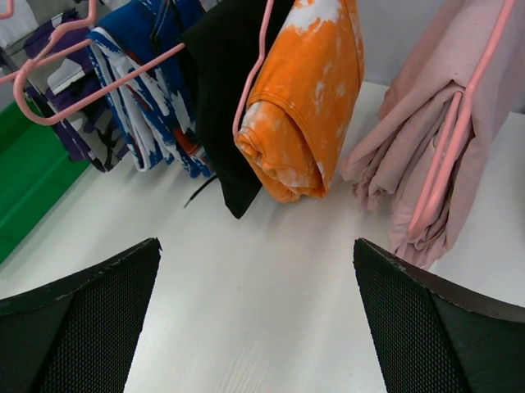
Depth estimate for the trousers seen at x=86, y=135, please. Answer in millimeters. 462
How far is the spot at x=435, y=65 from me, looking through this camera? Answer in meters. 0.236
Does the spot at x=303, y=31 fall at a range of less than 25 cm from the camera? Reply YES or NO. NO
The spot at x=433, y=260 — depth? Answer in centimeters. 34.4
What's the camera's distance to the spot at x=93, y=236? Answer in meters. 0.562
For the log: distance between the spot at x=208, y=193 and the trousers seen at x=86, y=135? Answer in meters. 0.212
